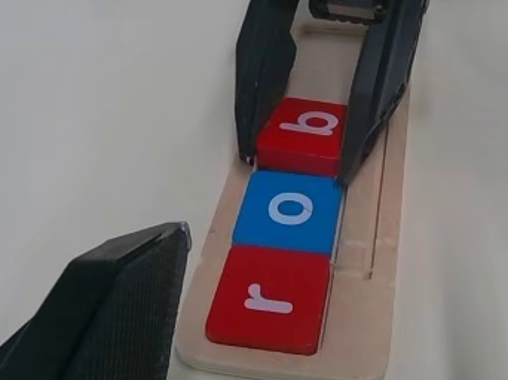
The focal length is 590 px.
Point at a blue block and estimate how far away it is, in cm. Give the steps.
Position in the image: (290, 211)
Opposite edges: (242, 206), (337, 217)
Apparent size = √((337 - 242)² + (217 - 206)²) = 96 px
Actual size ≈ 3.0 cm
Depth = focal length · actual size / apparent size = 590 · 3.0 / 96 = 18.4 cm
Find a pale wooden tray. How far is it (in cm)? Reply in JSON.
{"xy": [349, 362], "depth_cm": 15.9}
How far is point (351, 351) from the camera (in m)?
0.161
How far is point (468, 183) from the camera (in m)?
0.208
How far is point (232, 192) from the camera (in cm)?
20.0
